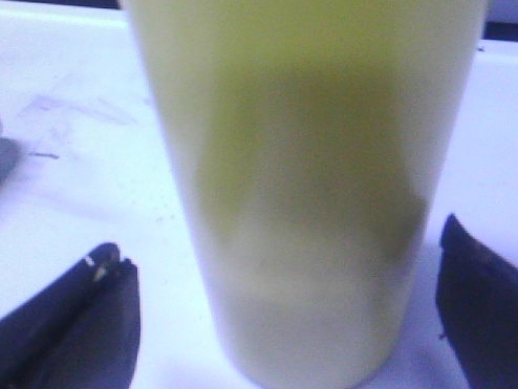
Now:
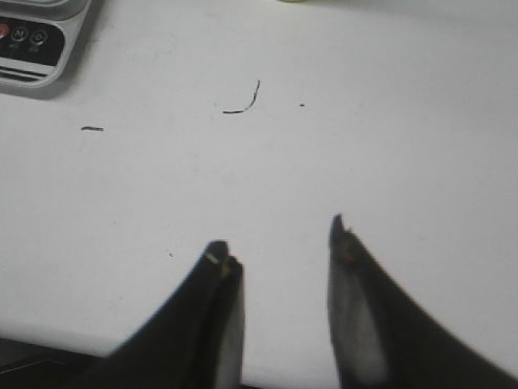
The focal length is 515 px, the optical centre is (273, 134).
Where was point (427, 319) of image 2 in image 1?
on the gripper
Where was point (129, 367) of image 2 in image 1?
on the gripper
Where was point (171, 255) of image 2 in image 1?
out of view
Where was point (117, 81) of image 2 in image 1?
out of view
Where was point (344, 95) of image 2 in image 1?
out of view
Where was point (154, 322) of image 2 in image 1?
on the gripper
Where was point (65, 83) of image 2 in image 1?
out of view
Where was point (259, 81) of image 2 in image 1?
out of view
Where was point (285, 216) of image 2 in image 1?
out of view
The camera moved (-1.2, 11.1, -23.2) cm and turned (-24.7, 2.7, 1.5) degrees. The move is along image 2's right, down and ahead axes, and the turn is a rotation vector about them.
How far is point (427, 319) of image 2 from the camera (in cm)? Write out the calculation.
Match in image 1: it moves with the camera, so can't triangulate
Depth by eye ≈ 7.9 cm
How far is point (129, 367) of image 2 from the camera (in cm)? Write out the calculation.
Match in image 1: it moves with the camera, so can't triangulate
Depth by eye ≈ 6.8 cm
